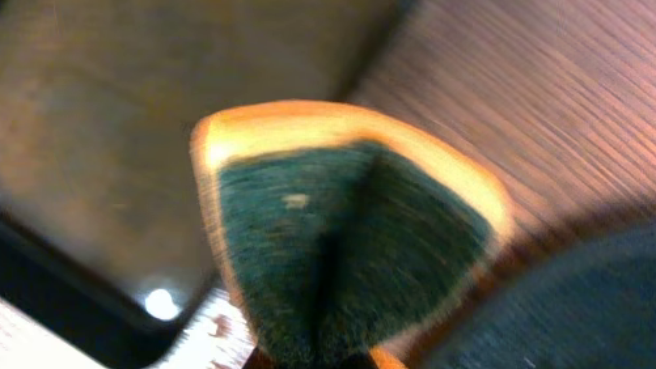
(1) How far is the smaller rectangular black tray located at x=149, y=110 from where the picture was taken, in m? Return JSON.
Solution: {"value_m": 0.221}
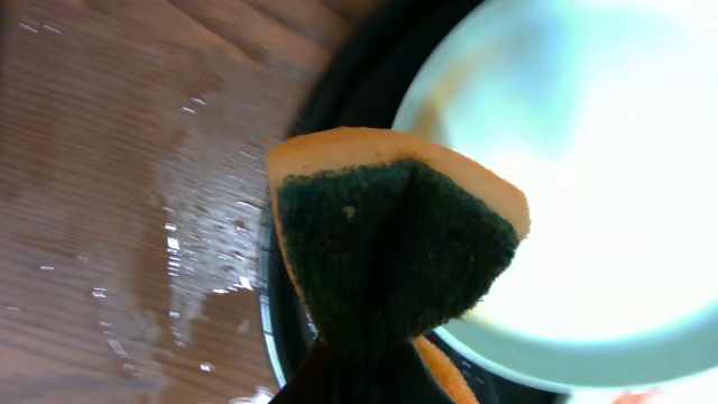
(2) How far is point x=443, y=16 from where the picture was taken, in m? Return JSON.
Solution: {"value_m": 0.162}
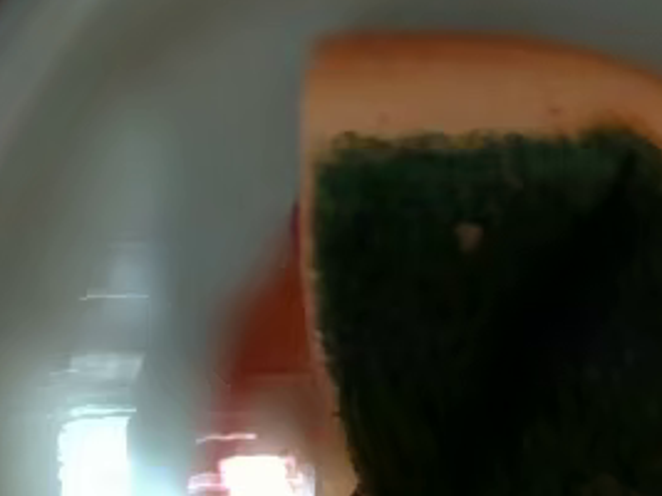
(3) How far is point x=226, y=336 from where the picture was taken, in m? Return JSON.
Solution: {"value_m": 0.103}
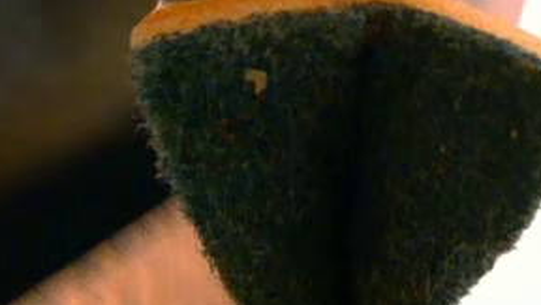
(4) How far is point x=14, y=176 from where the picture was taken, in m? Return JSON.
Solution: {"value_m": 0.198}
